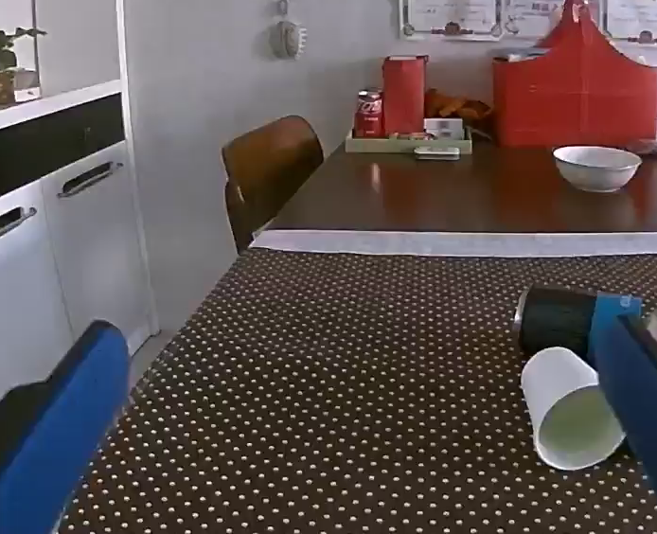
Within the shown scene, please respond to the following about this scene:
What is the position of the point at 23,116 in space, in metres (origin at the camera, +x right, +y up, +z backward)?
(-0.727, 0.323, -1.206)

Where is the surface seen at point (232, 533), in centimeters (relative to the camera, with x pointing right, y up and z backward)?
(-6.4, -17.8, -35.3)

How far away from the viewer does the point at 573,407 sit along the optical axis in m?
0.393

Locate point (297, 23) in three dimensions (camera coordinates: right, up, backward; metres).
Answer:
(-0.089, 0.660, -1.489)

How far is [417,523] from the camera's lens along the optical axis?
358 mm

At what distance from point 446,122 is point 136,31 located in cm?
96.4

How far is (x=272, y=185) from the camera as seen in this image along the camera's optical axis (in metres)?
1.153

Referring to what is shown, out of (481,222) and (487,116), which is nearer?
(481,222)

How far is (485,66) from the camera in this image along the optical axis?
1.439 meters

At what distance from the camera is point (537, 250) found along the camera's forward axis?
2.467 ft

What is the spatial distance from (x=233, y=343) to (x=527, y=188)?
66.5 cm

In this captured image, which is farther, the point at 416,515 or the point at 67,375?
the point at 416,515

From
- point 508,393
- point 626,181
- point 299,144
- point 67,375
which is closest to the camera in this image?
point 67,375

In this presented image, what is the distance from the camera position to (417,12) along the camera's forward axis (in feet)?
4.643

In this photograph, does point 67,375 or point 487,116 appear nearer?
point 67,375

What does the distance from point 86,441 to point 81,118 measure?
1.550 m

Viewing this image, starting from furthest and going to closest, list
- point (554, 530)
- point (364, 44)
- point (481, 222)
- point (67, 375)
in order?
point (364, 44) → point (481, 222) → point (554, 530) → point (67, 375)

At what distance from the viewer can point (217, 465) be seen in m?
0.415

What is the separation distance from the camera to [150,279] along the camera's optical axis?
1.918 meters

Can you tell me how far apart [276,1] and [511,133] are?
2.411 feet

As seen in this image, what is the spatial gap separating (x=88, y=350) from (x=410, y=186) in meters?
0.978

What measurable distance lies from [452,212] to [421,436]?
0.529m

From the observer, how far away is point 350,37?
4.847 feet
